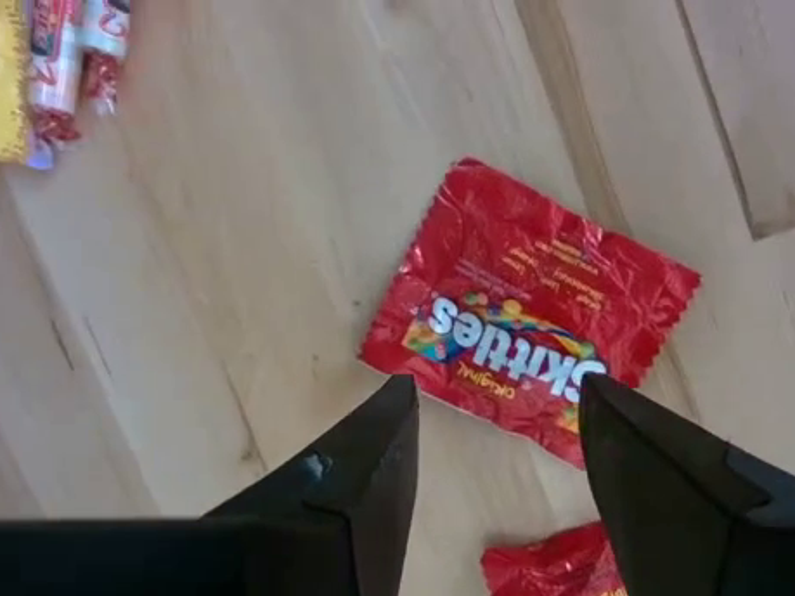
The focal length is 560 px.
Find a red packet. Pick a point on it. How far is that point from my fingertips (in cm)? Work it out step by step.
Where the fingertips would meet: at (515, 403), depth: about 10.9 cm
Red packet: at (534, 302), depth: about 17.3 cm
Ahead = object depth - fingertip depth = 17.3 - 10.9 = 6.4 cm
Right of the fingertips: about 1.2 cm
Down from the fingertips: about -2.0 cm
Straight-line distance = sqrt(ahead^2 + right^2 + down^2) = sqrt(6.4^2 + 1.2^2 + (-2.0)^2) = 6.8 cm
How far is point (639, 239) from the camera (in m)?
0.17
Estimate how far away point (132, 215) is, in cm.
18.6
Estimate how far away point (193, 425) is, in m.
0.20
